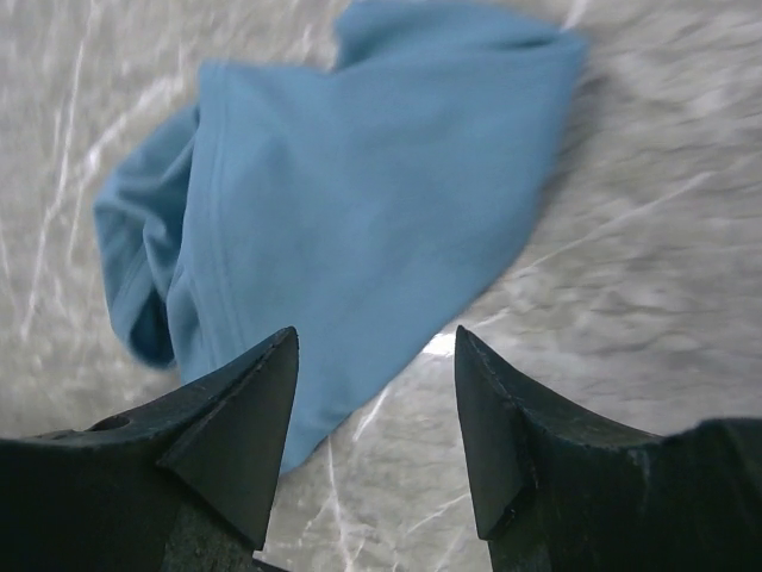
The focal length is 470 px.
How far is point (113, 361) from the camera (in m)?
0.34
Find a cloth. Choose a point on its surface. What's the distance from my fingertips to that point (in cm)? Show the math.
Where the fingertips would meet: at (374, 342), depth ≈ 14.9 cm
Cloth: at (345, 203), depth ≈ 21.8 cm
Forward = object depth - fingertip depth = 21.8 - 14.9 = 6.9 cm
Right of the fingertips ≈ -1.6 cm
Down from the fingertips ≈ -5.6 cm
Total distance = sqrt(forward^2 + right^2 + down^2) = sqrt(6.9^2 + (-1.6)^2 + (-5.6)^2) = 9.0 cm
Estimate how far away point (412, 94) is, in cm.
19.4
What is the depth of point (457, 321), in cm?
24.6
